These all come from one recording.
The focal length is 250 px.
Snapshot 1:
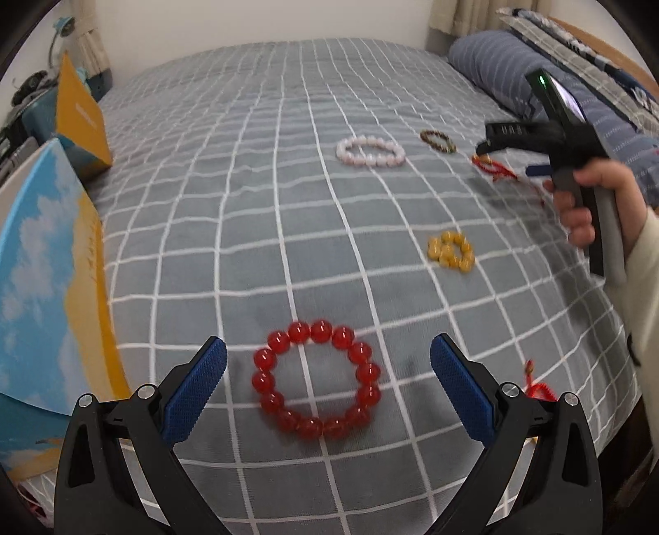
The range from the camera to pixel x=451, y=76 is 636 mm.
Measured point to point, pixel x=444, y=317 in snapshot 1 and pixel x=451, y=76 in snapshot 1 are 956 mm apart.
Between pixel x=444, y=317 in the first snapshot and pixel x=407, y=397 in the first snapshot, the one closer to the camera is pixel x=407, y=397 in the first snapshot.
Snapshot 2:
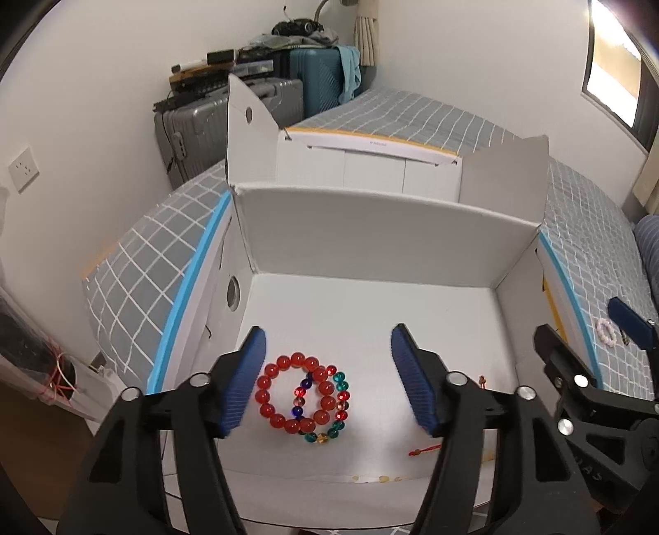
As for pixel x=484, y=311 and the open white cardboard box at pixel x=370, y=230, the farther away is pixel x=484, y=311.
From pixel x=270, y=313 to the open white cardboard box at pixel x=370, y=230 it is 136 mm.
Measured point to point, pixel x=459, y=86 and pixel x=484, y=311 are 1089 mm apart.
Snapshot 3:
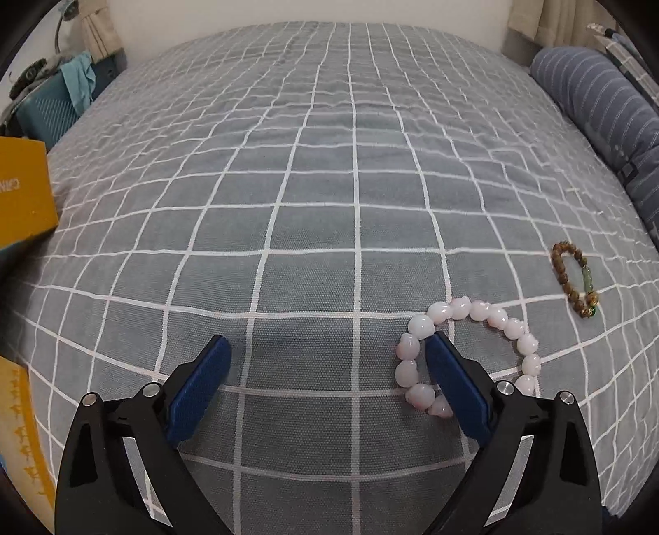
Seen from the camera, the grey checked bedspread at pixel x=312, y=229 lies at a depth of 144 mm.
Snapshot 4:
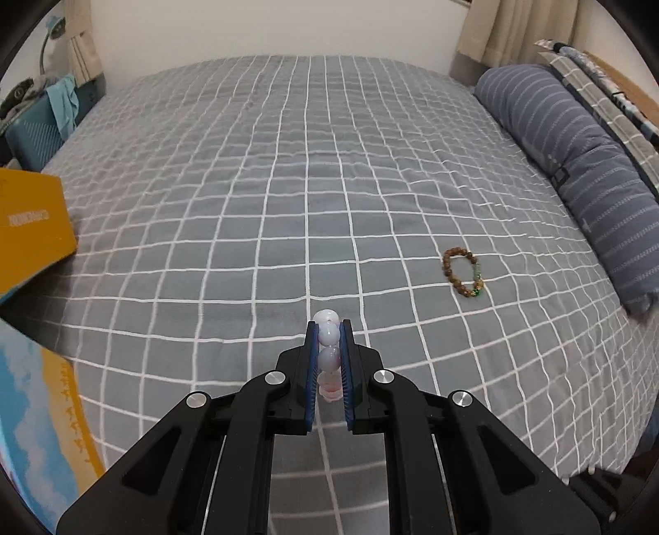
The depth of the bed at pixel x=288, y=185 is 319 mm.
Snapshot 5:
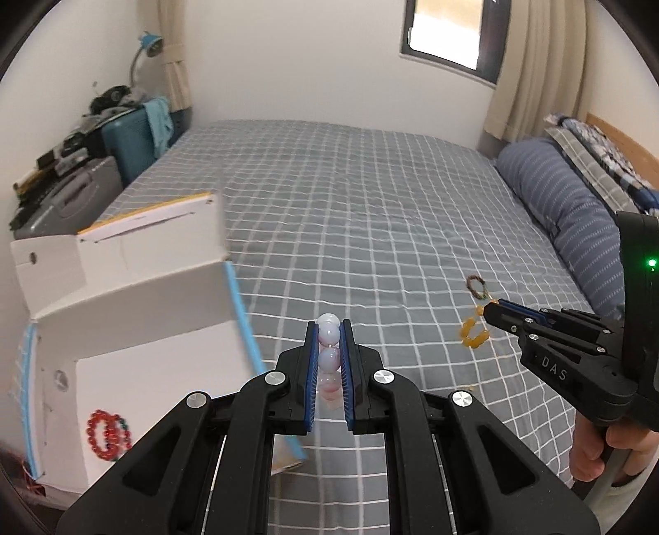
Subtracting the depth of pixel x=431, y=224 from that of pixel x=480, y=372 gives -294 mm.
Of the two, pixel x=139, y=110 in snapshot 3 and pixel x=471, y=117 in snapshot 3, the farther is pixel x=139, y=110 in snapshot 3.
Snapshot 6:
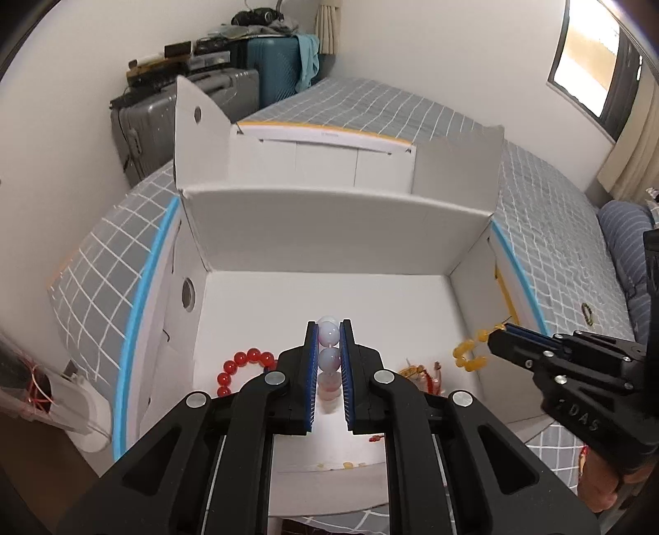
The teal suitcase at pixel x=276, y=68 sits 662 mm from the camera.
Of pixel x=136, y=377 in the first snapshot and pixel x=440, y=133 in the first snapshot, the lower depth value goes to pixel x=136, y=377 in the first snapshot.
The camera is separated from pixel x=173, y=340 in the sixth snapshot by 180 mm.
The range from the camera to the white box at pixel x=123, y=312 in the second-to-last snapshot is 248 mm.
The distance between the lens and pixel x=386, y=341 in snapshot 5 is 357 mm.
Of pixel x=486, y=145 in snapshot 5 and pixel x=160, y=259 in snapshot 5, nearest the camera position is pixel x=160, y=259 in snapshot 5.
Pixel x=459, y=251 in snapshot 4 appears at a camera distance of 272 mm.
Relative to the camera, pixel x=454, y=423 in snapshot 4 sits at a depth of 52 mm.
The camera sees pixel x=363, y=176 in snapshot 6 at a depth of 436 mm.
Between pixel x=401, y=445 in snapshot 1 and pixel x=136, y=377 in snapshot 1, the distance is 168 mm.
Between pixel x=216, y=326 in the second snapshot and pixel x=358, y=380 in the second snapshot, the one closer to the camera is pixel x=216, y=326 in the second snapshot.
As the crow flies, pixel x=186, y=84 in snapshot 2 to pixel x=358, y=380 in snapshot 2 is 793 mm.
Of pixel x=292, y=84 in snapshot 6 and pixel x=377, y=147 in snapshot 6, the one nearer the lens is pixel x=377, y=147 in snapshot 6.
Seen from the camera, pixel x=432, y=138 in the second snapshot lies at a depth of 704 mm.
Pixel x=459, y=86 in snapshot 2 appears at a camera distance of 796 mm.
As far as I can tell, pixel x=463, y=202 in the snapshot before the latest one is 731 mm from the camera.
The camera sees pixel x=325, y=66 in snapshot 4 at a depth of 606 mm.
